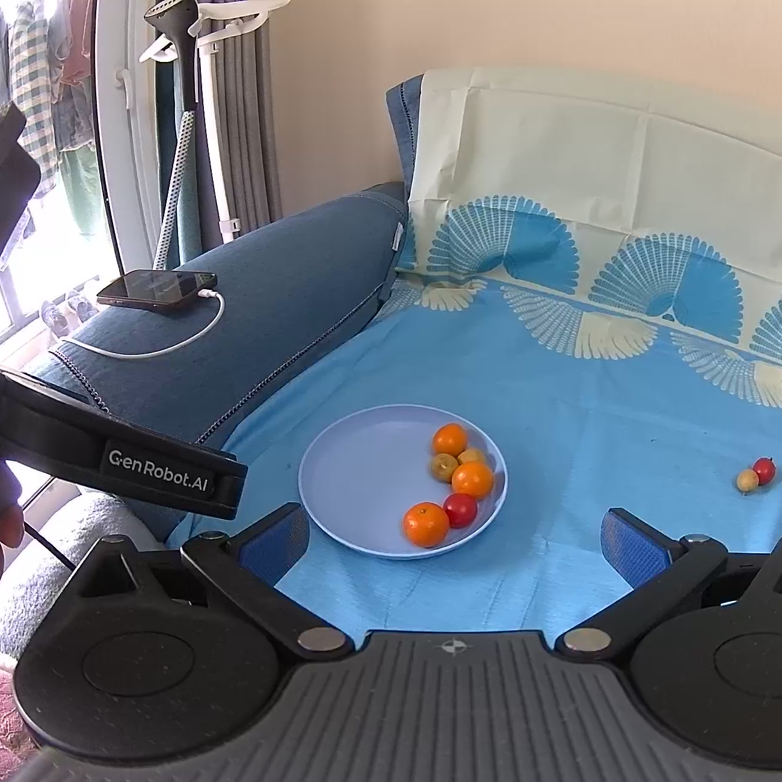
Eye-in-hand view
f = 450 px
For my lab report, what is the width of the round pale-blue plate? Tell me briefly.
Answer:
Measured across, the round pale-blue plate comes to 7.5 inches.
I'd like the distance from the camera to the red tomato at pixel [459, 506]. Answer in a sentence.
Answer:
From where the picture was taken, the red tomato at pixel [459, 506] is about 14.9 inches away.
Please report the distance between the lens and the phone at pixel [141, 289]. Answer in a sentence.
Answer:
The distance between the lens and the phone at pixel [141, 289] is 15.6 inches.
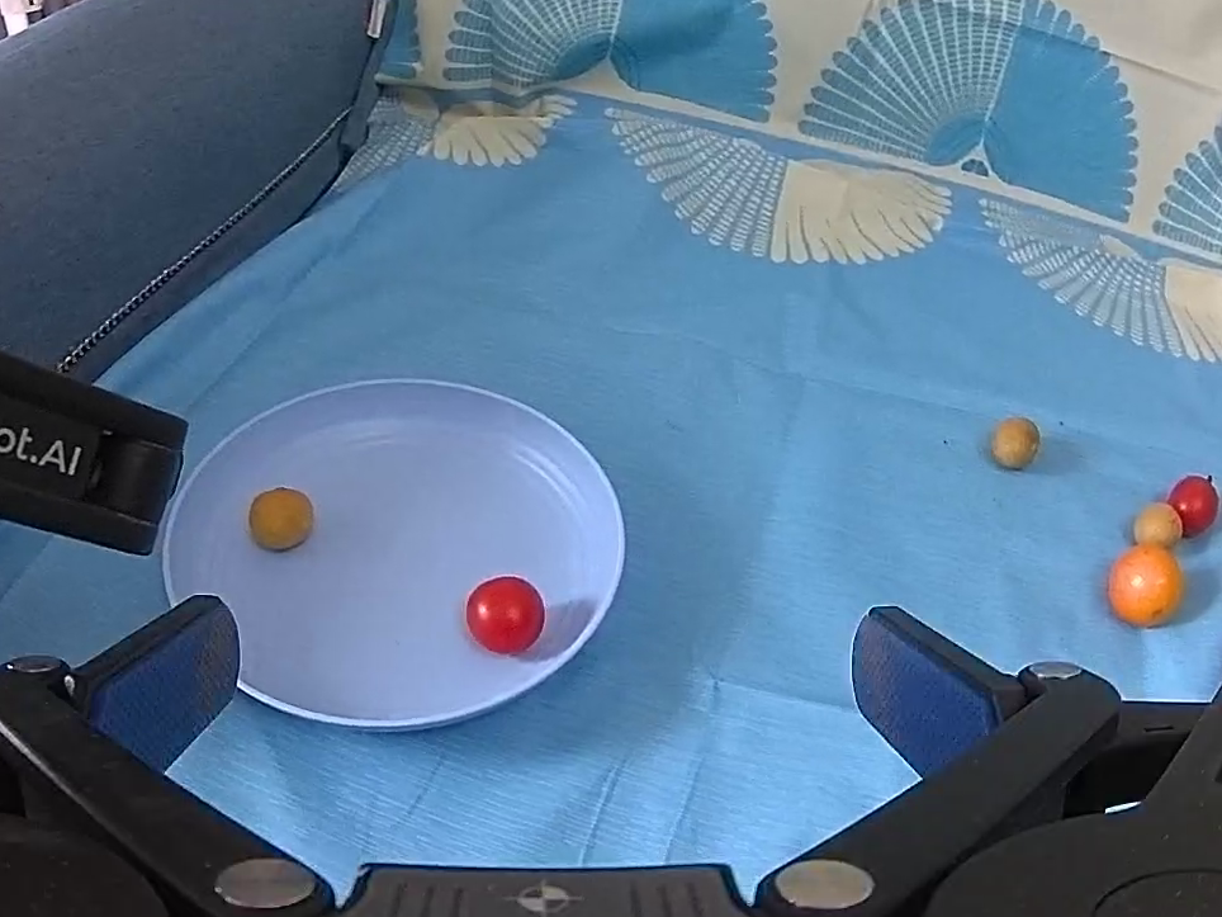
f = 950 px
For my lab report, what is the width of the red fruit at pixel [505, 614]? Answer in a sentence.
Answer:
Measured across, the red fruit at pixel [505, 614] comes to 1.2 inches.
I'd like the distance from the camera to the red fruit at pixel [505, 614]. Answer in a sentence.
Answer:
From where the picture was taken, the red fruit at pixel [505, 614] is about 13.9 inches away.
Please report the distance between the lens and the blue cushion at pixel [160, 128]. Answer in a sentence.
Answer:
The distance between the lens and the blue cushion at pixel [160, 128] is 19.5 inches.
